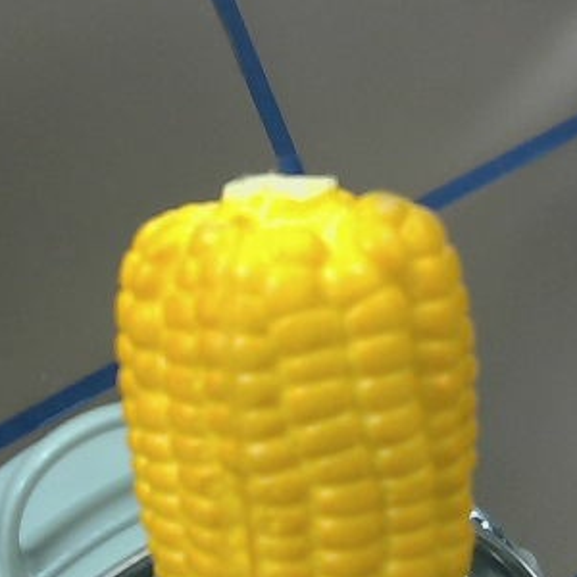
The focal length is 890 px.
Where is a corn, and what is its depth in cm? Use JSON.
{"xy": [299, 364], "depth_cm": 10.7}
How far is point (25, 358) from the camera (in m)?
0.357
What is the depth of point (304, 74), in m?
0.388
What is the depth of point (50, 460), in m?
0.241
